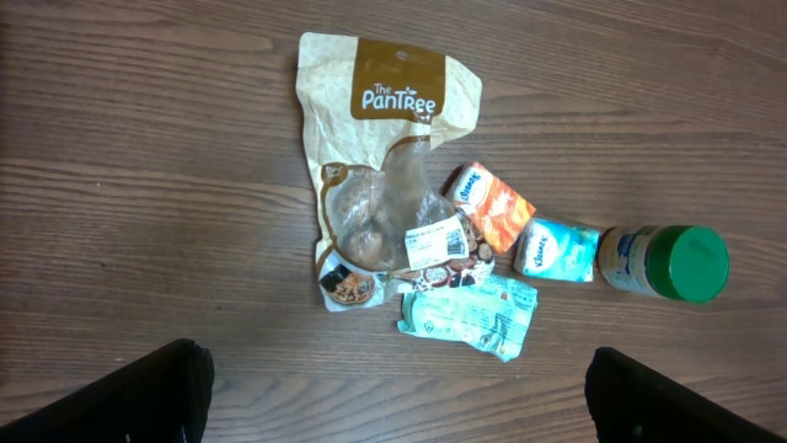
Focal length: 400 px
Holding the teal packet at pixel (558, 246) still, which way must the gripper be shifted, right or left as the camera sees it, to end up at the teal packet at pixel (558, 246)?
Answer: right
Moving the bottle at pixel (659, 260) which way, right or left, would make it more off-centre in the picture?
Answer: right
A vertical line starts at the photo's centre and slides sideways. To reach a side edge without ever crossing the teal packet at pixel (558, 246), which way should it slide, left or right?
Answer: left
